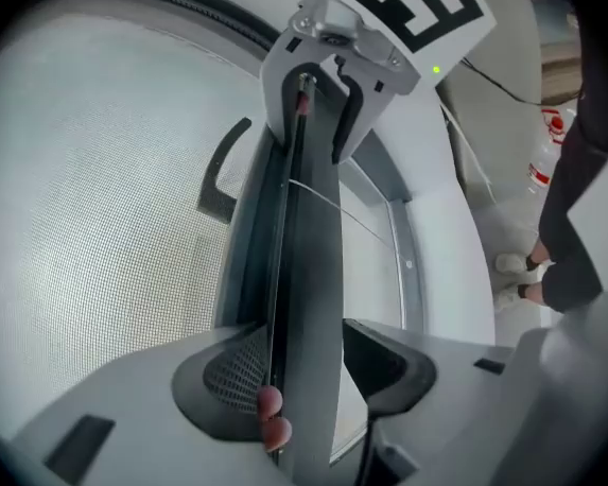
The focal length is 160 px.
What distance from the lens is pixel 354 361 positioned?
0.072 metres

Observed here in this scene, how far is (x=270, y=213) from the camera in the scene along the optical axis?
0.360 ft

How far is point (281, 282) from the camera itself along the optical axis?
0.332 feet

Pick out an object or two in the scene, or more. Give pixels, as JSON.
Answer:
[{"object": "cord", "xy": [335, 206]}, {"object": "mesh", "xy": [103, 223]}, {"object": "shoe", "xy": [515, 265]}, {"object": "bottom bar", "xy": [309, 244]}]

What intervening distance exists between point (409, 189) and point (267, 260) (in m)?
0.857

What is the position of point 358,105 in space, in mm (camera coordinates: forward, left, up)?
(114, -48, 123)

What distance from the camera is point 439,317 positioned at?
483 millimetres

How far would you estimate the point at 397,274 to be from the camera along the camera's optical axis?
645 mm

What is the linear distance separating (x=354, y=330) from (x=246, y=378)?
0.058m

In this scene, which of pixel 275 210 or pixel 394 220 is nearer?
pixel 275 210

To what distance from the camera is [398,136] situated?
47.9 centimetres

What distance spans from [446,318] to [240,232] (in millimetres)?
762

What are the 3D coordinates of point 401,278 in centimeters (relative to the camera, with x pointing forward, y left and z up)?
(61.9, -42.1, -15.2)

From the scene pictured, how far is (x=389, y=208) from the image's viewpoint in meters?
0.766

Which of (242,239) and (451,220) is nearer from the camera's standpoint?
(242,239)

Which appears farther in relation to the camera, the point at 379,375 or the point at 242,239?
the point at 242,239

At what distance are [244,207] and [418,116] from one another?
2.202ft

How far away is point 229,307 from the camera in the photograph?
8.2 cm
